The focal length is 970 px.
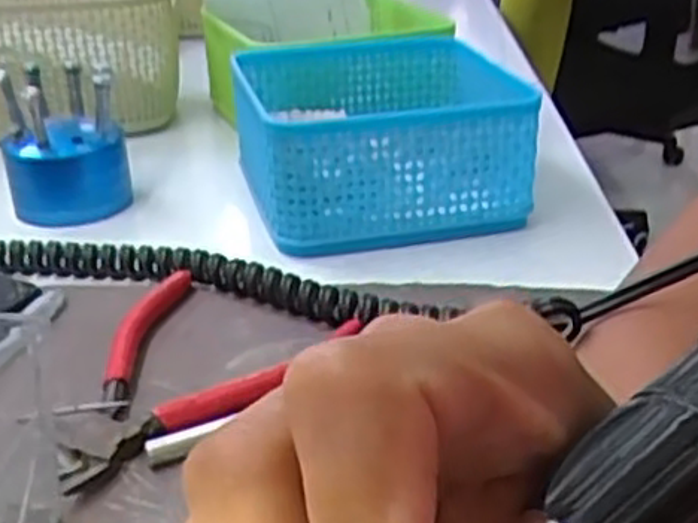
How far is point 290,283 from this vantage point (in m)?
0.387

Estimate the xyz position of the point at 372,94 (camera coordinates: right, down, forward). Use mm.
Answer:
(13, -94, 548)

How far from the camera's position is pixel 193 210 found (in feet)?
1.721

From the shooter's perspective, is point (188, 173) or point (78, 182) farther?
point (188, 173)

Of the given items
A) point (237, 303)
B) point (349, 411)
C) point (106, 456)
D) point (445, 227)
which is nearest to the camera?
point (349, 411)

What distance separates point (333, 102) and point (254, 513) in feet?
1.399

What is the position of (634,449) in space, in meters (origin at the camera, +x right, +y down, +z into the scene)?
(0.045, 0.030, 0.150)

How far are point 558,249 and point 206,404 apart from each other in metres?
0.223

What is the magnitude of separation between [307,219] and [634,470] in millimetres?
299

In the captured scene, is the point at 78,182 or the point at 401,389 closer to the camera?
the point at 401,389

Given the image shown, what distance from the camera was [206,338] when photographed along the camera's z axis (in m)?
0.372

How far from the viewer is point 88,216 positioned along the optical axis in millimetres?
485

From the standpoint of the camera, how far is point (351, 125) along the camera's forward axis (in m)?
0.418

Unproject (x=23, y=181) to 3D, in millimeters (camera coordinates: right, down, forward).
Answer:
(-158, -39, 477)

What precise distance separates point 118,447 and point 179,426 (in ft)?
0.065

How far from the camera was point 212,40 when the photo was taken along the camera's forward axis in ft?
2.174

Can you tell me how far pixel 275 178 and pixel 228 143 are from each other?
209mm

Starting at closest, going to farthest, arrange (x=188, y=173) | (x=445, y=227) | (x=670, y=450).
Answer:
(x=670, y=450)
(x=445, y=227)
(x=188, y=173)

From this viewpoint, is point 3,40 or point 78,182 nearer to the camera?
point 78,182

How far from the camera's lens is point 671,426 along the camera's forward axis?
15.2 cm

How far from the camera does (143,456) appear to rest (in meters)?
0.303

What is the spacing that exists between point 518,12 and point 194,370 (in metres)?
0.730

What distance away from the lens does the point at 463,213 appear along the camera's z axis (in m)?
0.450
